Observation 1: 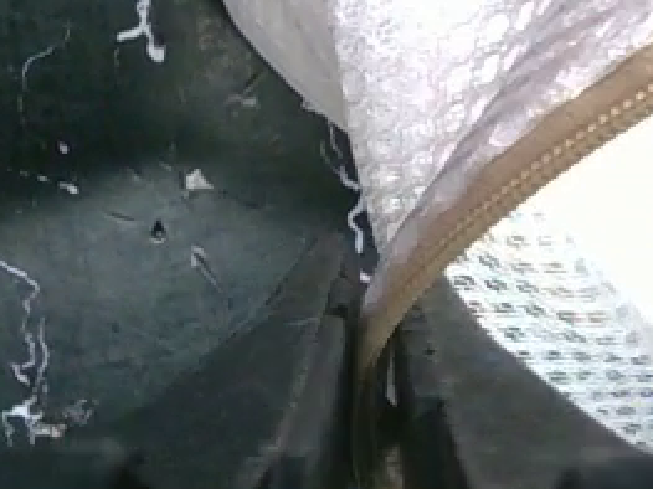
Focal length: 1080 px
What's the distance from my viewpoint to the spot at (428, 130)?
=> approx. 112 millimeters
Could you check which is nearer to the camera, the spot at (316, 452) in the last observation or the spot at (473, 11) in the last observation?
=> the spot at (316, 452) in the last observation
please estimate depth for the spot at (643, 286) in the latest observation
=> approx. 170 millimeters
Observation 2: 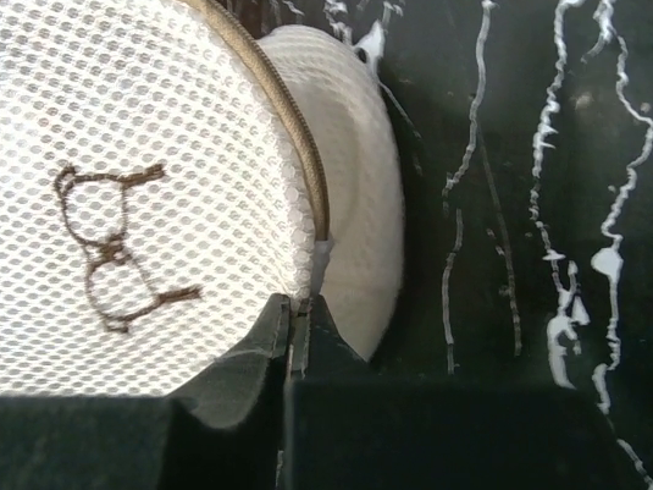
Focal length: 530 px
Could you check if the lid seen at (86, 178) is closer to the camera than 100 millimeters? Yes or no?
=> no
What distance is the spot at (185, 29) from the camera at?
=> approx. 144 millimeters
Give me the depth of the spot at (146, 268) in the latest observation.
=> approx. 166 millimeters
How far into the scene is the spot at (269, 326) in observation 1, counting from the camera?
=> approx. 113 millimeters
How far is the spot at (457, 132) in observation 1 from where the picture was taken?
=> approx. 107 millimeters
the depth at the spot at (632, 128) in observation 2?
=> approx. 121 millimeters
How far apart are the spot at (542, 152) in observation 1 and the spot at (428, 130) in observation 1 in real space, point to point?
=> approx. 22 millimeters
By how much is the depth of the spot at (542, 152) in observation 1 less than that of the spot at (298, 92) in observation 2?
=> 100 millimeters
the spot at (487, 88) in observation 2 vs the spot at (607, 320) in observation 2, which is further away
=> the spot at (487, 88) in observation 2
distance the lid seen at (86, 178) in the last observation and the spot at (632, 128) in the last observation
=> approx. 151 millimeters
